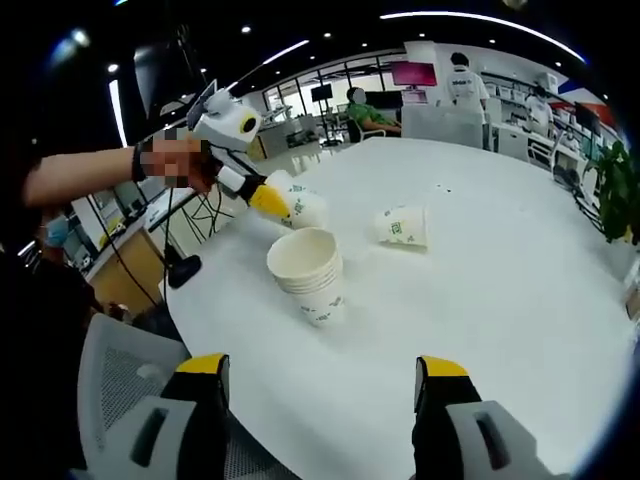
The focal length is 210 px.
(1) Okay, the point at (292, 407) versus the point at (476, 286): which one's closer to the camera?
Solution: The point at (292, 407) sits closer.
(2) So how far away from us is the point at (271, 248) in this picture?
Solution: It's roughly 0.221 m from the lens.
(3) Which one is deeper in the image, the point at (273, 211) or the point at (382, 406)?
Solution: The point at (273, 211) is further.
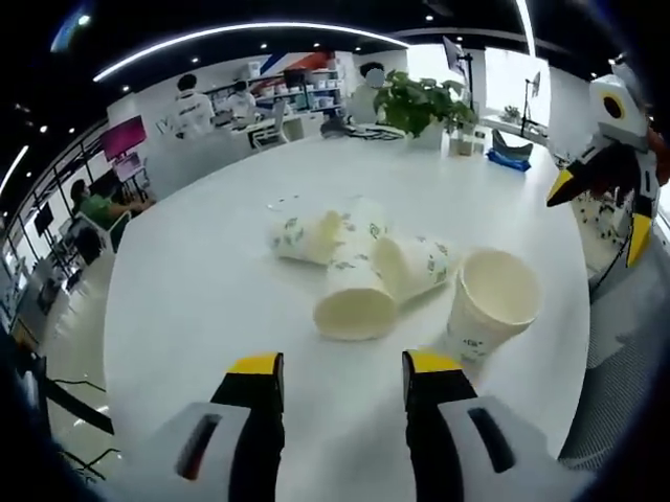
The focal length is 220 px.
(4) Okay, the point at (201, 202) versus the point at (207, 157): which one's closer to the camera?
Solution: The point at (201, 202) sits closer.
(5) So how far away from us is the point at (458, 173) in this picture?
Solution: It's roughly 0.518 m from the lens.
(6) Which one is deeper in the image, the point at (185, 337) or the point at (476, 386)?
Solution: The point at (185, 337) is further.
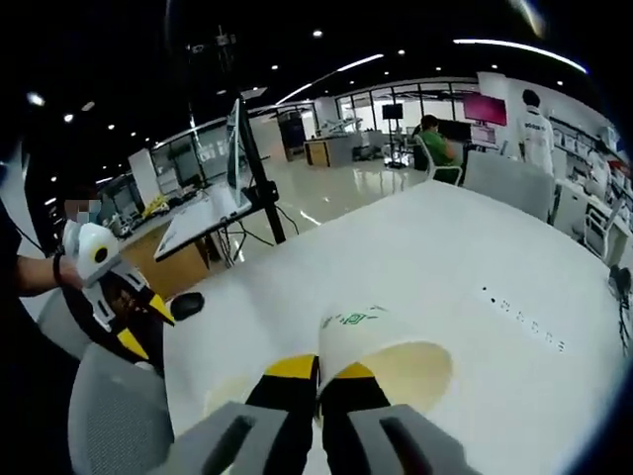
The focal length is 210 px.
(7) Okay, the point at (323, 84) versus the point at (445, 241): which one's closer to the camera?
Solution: The point at (445, 241) sits closer.
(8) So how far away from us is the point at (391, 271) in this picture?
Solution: It's roughly 0.412 m from the lens.
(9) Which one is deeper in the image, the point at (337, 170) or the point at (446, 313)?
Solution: The point at (337, 170) is further.
